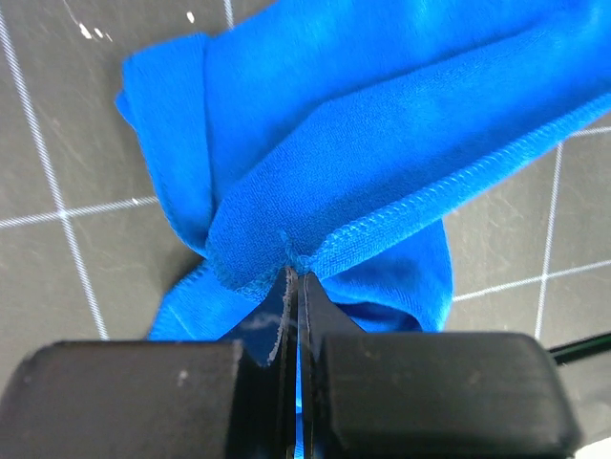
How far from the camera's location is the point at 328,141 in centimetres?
17.9

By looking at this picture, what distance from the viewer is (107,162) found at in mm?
197

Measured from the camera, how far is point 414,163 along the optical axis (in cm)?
18.6

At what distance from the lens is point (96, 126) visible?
0.626 feet

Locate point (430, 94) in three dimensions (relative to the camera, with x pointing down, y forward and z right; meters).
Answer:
(-0.071, 0.193, 0.064)

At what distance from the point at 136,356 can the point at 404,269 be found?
18.7cm

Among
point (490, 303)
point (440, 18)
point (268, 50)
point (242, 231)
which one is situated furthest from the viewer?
point (490, 303)

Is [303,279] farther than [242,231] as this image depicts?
No

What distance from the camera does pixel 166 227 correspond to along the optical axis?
0.214 metres

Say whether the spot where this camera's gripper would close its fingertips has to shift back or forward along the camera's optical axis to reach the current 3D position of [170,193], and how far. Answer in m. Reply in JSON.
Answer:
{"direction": "forward", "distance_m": 0.034}

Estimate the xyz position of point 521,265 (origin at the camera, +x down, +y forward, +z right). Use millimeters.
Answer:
(26, 282, 163)

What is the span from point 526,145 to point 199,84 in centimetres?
16.7

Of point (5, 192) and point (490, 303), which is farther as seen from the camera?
point (490, 303)

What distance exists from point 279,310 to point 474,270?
218mm

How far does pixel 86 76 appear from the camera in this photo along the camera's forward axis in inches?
7.20

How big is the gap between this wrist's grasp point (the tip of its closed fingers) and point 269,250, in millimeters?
17

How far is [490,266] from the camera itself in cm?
27.6

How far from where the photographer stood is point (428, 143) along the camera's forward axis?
191mm

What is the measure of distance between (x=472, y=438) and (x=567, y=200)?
306mm

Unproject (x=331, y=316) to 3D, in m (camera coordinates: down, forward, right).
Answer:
(0.021, 0.092, 0.006)

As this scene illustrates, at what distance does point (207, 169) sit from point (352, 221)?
79 millimetres

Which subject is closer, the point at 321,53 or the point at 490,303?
the point at 321,53

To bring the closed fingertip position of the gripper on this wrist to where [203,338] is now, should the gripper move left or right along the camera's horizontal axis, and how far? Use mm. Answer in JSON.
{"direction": "left", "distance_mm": 55}

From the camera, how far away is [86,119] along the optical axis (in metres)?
0.189

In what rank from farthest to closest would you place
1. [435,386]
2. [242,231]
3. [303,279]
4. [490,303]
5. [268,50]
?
[490,303] → [268,50] → [242,231] → [303,279] → [435,386]

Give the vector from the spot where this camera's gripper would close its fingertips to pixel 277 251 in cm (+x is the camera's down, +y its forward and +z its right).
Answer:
(-1.0, 0.6, -0.9)

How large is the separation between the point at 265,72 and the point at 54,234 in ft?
0.468
